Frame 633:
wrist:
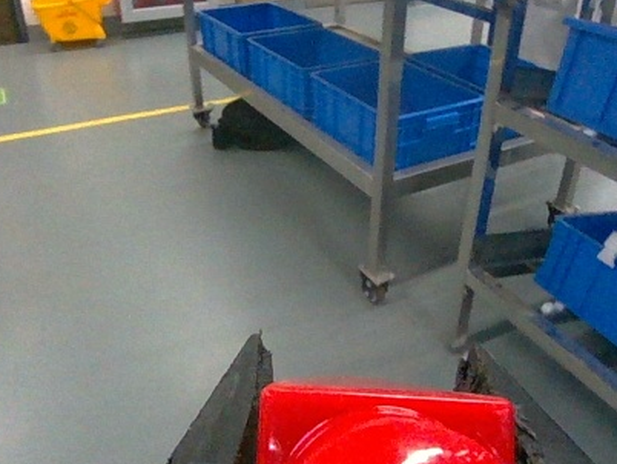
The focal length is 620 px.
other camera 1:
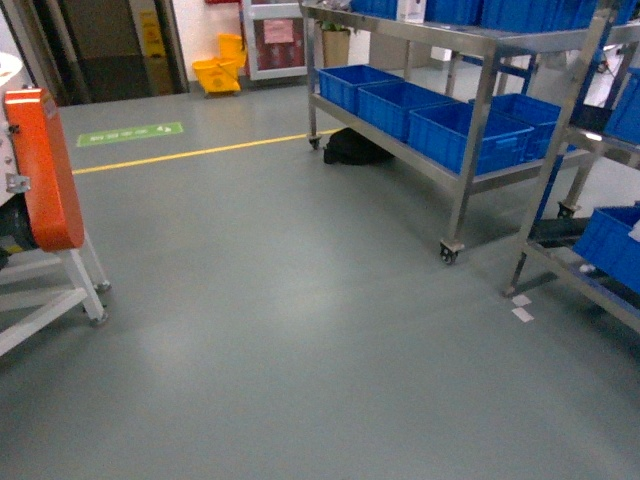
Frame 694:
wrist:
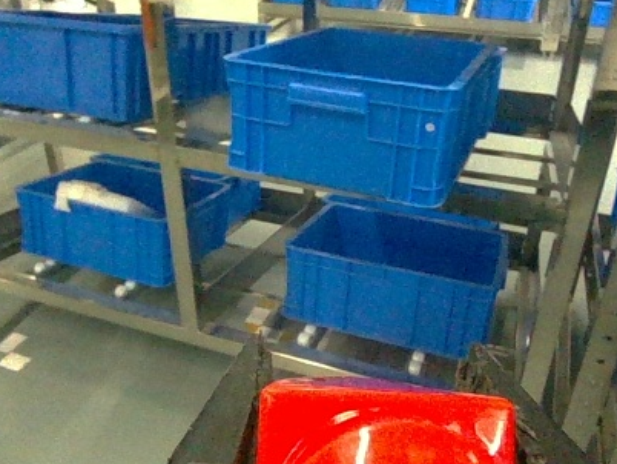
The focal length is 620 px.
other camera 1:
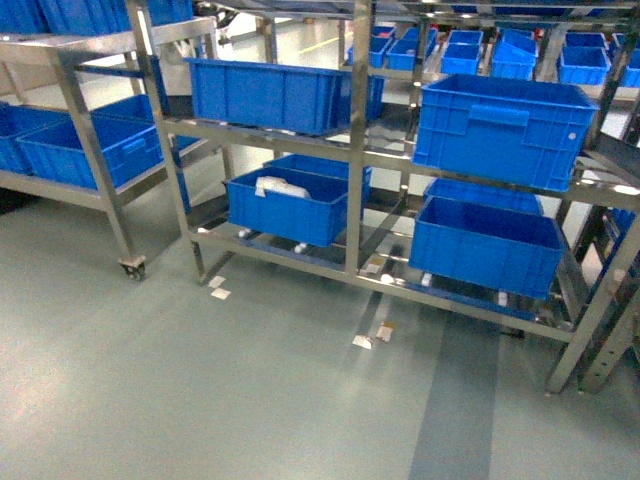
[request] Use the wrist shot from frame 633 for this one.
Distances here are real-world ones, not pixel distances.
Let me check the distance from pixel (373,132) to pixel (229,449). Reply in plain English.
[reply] 5 feet or so.
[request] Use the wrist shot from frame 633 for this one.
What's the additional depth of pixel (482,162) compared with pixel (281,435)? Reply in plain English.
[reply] By about 4 feet.
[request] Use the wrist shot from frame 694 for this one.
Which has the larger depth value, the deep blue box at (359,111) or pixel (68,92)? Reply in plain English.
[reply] My answer is pixel (68,92).
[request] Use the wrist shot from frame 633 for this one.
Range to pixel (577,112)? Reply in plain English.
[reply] It's 4 feet away.
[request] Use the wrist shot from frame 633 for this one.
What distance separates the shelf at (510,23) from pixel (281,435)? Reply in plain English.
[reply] ~4 feet
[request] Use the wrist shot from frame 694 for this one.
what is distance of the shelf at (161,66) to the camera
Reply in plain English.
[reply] I'd say 3 feet.
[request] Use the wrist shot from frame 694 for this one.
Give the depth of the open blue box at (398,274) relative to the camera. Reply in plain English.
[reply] 4 feet or so.
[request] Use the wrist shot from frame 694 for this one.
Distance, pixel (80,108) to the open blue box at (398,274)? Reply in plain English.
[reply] My estimate is 2 feet.
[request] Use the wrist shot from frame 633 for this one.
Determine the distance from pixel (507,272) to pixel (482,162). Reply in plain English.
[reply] Roughly 1 foot.
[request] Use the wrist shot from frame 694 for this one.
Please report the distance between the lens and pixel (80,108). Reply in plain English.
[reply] Somewhere near 4 feet.
